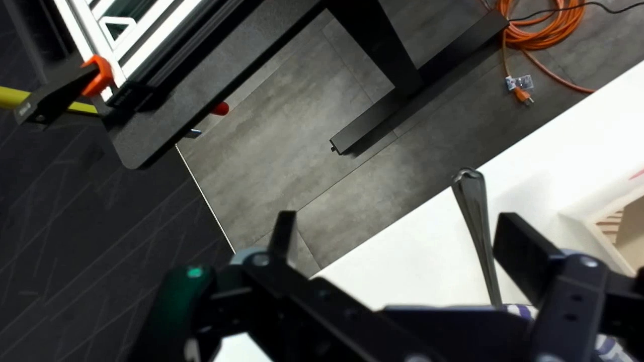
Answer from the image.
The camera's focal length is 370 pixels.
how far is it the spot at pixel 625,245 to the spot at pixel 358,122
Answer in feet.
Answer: 3.1
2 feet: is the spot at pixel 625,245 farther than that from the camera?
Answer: No.
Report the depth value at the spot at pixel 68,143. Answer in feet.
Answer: 5.9
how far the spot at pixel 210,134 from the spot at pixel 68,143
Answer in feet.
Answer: 2.9
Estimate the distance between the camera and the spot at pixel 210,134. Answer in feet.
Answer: 4.8
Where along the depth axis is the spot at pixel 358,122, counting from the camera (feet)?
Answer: 3.7
